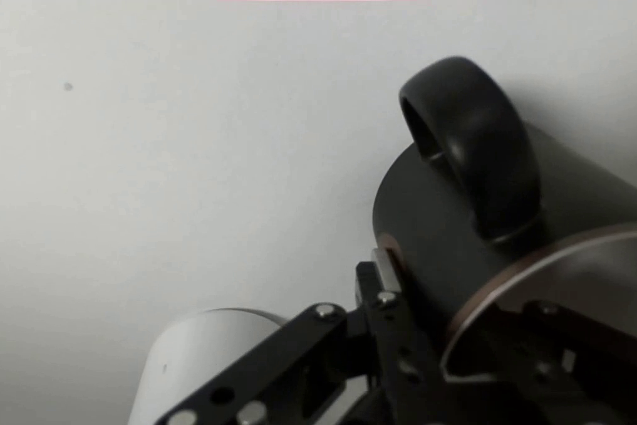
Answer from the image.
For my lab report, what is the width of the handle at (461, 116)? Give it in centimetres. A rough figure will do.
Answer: 2 cm
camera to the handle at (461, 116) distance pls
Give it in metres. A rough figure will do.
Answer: 0.10 m
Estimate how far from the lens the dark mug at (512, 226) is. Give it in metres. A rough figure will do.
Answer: 0.11 m
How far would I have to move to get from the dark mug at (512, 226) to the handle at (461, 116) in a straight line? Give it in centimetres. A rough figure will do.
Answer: 3 cm
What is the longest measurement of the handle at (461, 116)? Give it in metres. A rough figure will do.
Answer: 0.05 m
